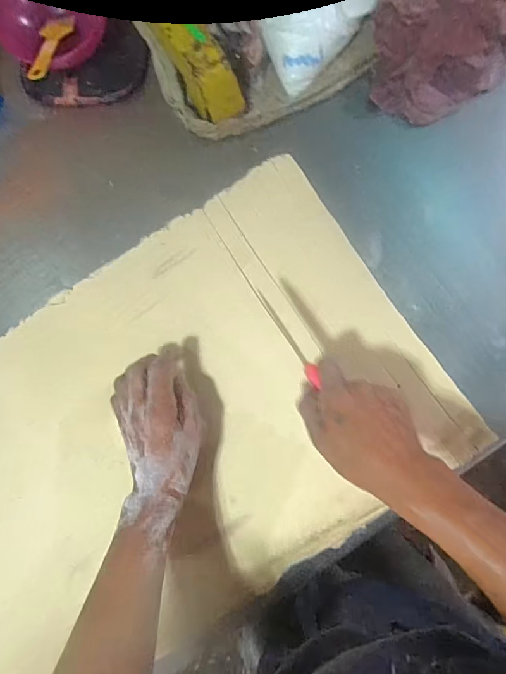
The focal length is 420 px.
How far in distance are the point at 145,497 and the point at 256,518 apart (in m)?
0.145

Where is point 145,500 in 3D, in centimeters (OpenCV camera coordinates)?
(-9.9, 15.0, 38.8)

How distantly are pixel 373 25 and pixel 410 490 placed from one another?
0.541m

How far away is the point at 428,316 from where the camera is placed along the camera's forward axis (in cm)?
49.1

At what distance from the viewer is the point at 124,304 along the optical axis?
0.506 metres

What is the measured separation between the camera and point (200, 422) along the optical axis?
1.615ft

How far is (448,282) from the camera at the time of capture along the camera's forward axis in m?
0.500

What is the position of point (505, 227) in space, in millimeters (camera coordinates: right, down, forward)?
(301, -131, 505)

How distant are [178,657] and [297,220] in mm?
485

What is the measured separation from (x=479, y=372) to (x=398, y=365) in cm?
9.1

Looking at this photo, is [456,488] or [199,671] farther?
[199,671]

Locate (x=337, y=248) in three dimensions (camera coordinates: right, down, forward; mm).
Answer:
(100, -105, 501)

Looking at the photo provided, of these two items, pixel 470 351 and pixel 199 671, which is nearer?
pixel 199 671

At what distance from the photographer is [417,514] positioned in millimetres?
319

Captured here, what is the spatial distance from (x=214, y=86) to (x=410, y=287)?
1.036ft

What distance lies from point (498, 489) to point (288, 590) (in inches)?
36.86

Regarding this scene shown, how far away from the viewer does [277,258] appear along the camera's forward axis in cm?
50.3

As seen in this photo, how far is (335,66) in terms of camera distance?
52.0cm

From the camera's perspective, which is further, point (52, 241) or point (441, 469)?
point (52, 241)

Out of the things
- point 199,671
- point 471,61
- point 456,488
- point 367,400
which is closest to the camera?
point 456,488

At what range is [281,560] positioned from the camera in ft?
1.540

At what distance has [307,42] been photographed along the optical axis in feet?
1.584

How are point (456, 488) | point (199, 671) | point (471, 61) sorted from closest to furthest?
1. point (456, 488)
2. point (199, 671)
3. point (471, 61)
